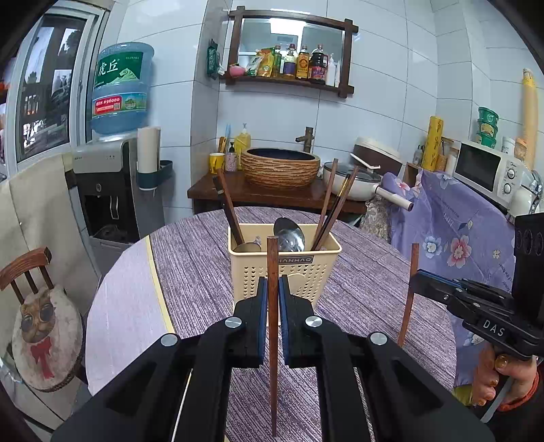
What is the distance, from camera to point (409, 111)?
3.326 feet

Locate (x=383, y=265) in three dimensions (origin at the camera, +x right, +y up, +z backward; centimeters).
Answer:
(29.1, -9.7, -49.0)

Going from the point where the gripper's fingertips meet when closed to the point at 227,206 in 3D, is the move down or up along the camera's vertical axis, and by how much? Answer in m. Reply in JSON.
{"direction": "up", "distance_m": 0.064}

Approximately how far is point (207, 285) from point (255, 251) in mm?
190

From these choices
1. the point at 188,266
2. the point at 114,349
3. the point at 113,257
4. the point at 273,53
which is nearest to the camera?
the point at 114,349

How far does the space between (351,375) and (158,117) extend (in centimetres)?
101.6

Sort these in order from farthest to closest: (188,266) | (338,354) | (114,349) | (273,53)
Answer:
1. (273,53)
2. (188,266)
3. (114,349)
4. (338,354)

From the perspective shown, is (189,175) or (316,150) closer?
(189,175)

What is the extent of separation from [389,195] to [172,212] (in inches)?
39.53

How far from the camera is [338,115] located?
108.1 cm

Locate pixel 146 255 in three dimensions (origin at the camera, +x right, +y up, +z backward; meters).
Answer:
(-0.293, -0.063, -0.420)

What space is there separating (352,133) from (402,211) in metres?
0.623

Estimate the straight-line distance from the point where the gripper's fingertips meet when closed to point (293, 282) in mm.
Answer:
145

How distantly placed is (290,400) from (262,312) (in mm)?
223

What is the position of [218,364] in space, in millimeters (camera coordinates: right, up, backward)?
(-18, -46, -57)

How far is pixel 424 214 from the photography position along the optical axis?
871mm

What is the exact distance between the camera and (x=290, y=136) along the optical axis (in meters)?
1.155

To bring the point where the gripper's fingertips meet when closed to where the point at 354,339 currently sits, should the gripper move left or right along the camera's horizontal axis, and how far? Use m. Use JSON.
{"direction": "right", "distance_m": 0.033}

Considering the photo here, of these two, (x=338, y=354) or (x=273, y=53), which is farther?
(x=273, y=53)

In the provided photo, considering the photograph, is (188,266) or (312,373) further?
(188,266)

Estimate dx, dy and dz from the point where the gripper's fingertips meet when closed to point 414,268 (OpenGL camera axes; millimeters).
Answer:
(129, -1, -25)

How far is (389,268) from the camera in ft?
1.571

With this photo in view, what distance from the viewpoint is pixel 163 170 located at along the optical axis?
0.713 m

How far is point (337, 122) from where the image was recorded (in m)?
1.104

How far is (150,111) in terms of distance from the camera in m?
0.709

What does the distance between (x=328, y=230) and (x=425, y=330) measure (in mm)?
306

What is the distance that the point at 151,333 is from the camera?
10.30 inches
